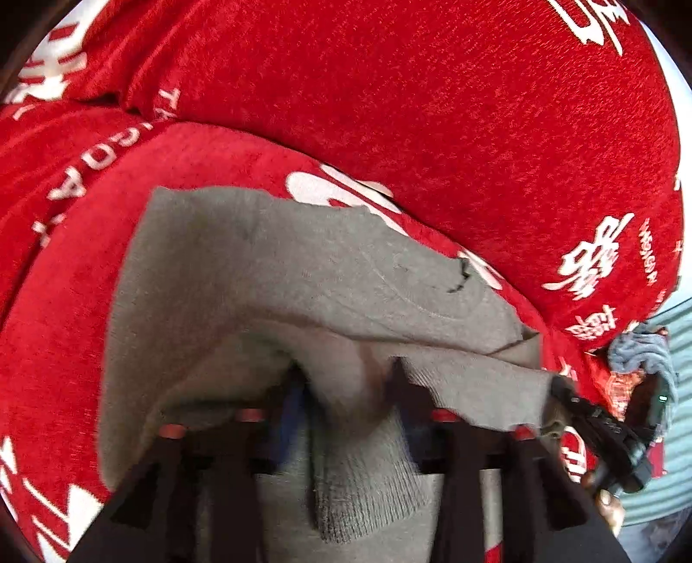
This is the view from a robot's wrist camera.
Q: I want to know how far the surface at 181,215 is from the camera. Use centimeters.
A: 12.5 centimeters.
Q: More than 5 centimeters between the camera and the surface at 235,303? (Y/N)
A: Y.
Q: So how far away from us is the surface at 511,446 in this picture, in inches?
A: 2.4 inches.
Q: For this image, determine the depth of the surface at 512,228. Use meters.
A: 0.259 meters.
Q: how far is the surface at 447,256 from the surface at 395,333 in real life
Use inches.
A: 5.9 inches.
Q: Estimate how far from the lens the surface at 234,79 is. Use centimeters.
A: 15.5 centimeters.
